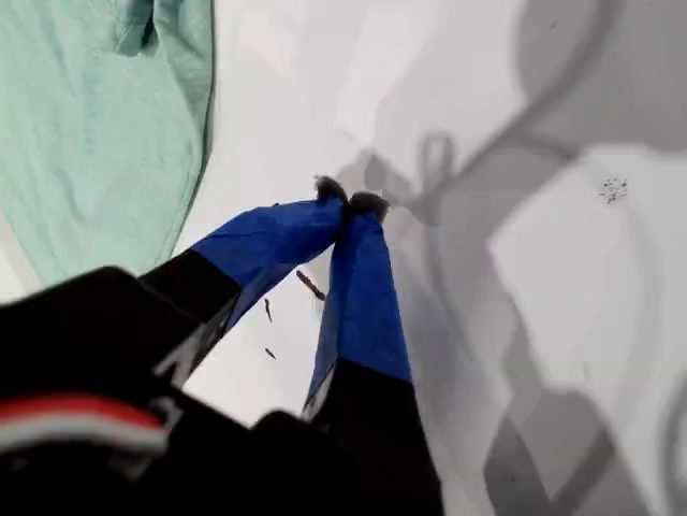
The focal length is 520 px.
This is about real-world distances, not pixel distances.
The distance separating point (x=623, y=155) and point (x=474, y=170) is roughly 4.0 centimetres.
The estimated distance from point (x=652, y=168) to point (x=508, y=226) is 4.0 centimetres.
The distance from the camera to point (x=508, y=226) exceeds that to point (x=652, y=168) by 2.3 centimetres.
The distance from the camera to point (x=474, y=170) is 16.3 centimetres.
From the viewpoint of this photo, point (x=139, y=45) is 21.5 centimetres away.
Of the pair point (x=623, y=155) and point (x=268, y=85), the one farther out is point (x=268, y=85).
